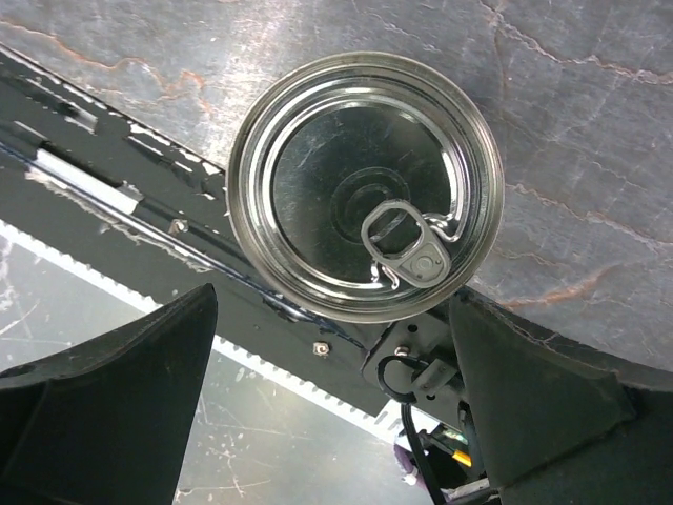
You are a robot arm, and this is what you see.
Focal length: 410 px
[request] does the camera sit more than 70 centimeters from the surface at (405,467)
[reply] nope
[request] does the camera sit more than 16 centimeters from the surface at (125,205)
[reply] yep
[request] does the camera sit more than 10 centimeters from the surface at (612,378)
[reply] nope
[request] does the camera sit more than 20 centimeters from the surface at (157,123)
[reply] yep
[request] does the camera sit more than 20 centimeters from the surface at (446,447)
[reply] yep
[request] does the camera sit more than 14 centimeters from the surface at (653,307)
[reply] yep
